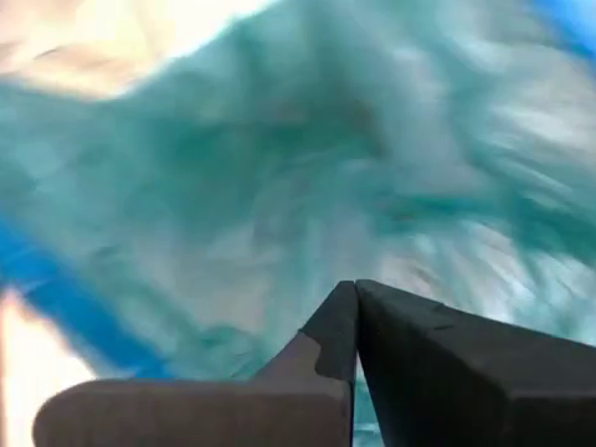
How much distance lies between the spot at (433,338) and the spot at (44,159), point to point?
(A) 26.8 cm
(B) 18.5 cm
B
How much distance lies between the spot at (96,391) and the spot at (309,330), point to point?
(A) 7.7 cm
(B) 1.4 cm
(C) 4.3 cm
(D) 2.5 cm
C
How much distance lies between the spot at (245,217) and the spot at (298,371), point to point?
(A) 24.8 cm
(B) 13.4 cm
B
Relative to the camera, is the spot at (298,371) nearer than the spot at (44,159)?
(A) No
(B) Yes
B
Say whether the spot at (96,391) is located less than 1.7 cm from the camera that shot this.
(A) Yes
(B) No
B
